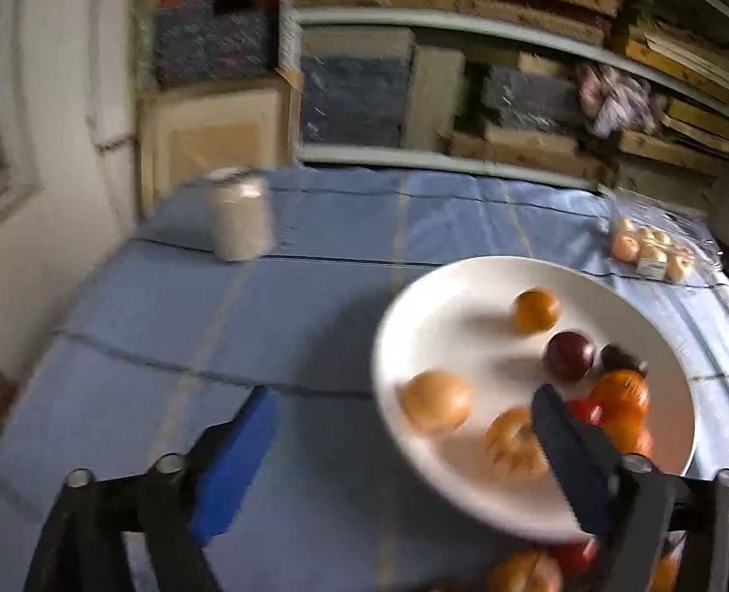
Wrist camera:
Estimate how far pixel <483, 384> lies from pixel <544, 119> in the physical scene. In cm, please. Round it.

121 cm

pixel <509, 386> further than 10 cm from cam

Yes

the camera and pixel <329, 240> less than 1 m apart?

Yes

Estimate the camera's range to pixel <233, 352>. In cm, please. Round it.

28 cm

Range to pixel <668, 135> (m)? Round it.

0.90 m

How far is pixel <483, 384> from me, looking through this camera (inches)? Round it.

10 in

